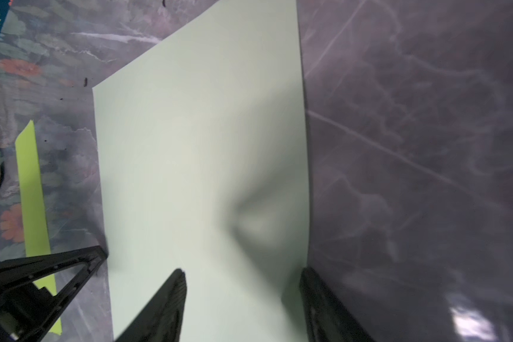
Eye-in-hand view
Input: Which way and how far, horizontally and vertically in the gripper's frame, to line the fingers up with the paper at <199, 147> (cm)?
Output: Left: 2.4 centimeters and up: 4.3 centimeters.
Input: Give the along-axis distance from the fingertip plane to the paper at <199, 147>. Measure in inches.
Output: 2.1 inches.
